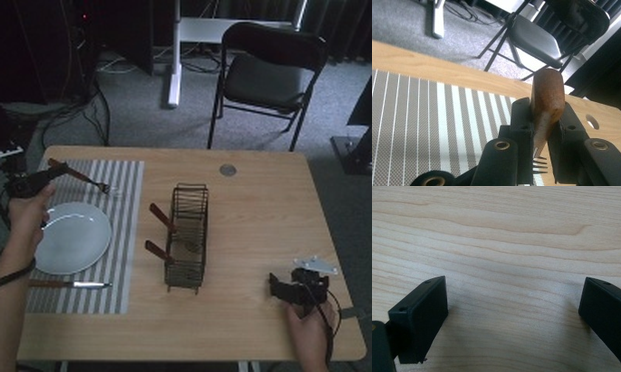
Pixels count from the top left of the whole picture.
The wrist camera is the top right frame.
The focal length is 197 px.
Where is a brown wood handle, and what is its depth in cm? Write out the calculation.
Location: (546, 106)
Opposite edges: (532, 113), (562, 111)
Size in the image = sqrt((562 - 532)^2 + (113 - 111)^2) = 30 px
True size ≈ 1.3 cm
Depth = focal length * true size / size in the image = 197 * 1.3 / 30 = 8.5 cm
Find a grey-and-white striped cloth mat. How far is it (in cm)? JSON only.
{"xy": [396, 126], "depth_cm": 22.5}
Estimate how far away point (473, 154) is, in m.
0.261
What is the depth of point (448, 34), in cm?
143.6
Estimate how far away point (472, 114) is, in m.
0.302
